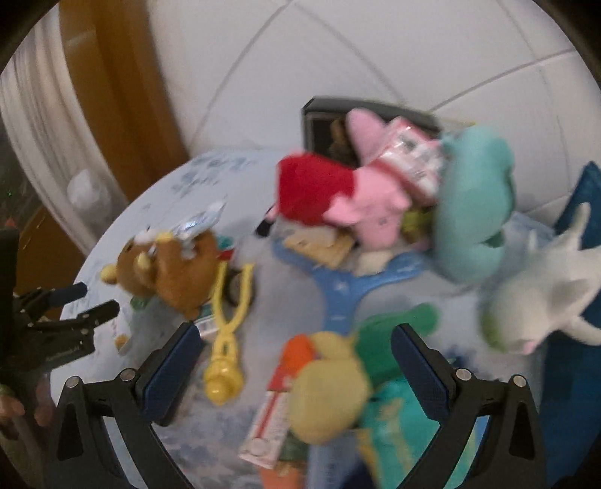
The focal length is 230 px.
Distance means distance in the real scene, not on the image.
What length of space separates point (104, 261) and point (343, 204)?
55.4 cm

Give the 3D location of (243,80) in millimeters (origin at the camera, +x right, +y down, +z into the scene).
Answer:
(-136, -467, 470)

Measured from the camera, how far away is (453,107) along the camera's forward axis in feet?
1.145

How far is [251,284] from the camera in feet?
1.188

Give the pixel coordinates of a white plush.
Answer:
[545,293]

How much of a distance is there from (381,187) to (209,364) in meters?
0.319

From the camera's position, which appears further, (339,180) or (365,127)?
(365,127)

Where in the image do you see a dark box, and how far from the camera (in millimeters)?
(319, 124), 388 millimeters

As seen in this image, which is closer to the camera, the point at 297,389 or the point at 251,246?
the point at 297,389

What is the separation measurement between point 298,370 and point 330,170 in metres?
0.235

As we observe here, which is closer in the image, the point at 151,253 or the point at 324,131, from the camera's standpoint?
the point at 151,253

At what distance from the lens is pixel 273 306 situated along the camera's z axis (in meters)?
0.336

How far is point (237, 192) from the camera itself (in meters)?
0.510

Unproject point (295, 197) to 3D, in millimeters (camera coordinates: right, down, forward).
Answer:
(-1, -75, 285)

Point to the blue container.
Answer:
(568,401)

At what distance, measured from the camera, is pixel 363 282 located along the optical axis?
33.6 cm

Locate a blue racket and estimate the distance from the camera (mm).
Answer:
[338, 293], 330 mm

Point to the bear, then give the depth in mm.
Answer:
(177, 275), 246 mm

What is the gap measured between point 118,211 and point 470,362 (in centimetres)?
163.8

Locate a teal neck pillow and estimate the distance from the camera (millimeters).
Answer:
(473,211), 209 millimeters

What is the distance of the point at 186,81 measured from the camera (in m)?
0.494

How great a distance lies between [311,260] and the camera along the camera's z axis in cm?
37.1

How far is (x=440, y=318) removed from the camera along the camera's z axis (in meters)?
0.295
